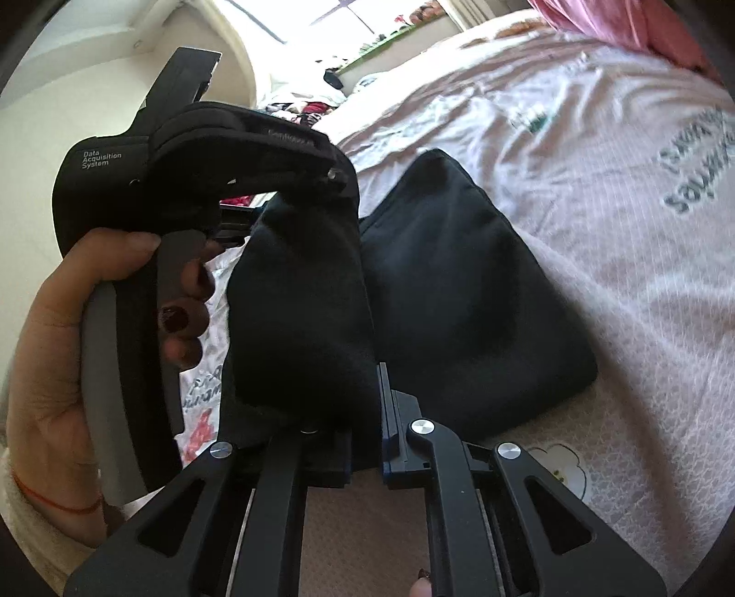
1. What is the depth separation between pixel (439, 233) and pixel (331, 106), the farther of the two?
175.3 centimeters
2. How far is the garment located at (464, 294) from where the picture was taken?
13.0 centimeters
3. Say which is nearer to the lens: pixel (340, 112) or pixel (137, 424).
pixel (137, 424)
